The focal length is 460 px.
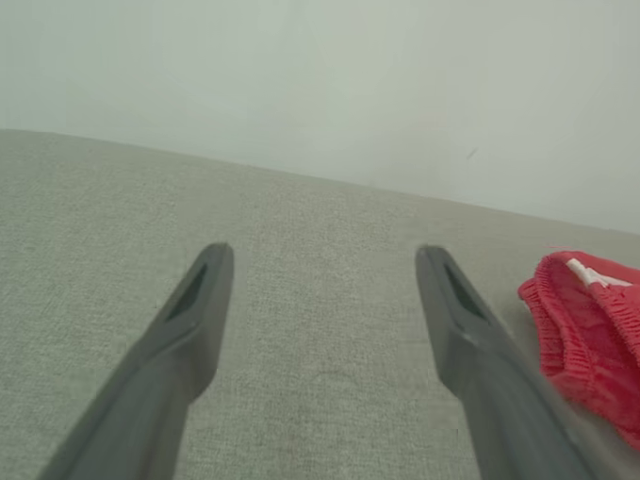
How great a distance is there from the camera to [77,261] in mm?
257

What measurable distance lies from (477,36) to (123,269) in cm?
48.8

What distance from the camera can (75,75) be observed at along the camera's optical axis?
548mm

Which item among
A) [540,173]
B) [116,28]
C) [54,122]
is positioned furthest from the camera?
[540,173]

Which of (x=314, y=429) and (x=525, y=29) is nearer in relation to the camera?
(x=314, y=429)

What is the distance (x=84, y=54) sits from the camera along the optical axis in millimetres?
535

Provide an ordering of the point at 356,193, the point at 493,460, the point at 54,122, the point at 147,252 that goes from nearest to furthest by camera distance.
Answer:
the point at 493,460 → the point at 147,252 → the point at 356,193 → the point at 54,122

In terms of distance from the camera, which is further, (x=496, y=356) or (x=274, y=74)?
(x=274, y=74)

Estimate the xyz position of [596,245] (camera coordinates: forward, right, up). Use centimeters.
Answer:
(41.7, 25.2, -0.5)

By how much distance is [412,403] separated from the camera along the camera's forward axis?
218 mm

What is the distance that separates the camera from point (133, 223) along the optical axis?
0.30 metres

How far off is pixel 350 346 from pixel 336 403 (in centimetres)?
3.6

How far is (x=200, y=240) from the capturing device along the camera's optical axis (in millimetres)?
293

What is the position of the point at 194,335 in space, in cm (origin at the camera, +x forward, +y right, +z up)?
(8.0, -2.2, -1.7)

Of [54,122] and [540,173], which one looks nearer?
[54,122]

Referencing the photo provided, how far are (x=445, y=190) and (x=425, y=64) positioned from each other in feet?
0.57

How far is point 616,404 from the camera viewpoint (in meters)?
0.22

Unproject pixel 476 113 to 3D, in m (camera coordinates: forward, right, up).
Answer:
(0.590, 0.201, 0.163)

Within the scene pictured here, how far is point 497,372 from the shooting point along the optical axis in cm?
7.6

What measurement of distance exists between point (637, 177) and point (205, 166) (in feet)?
1.97

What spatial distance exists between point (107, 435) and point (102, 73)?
1.931ft

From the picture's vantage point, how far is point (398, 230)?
0.36m

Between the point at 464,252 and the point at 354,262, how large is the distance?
9.7cm
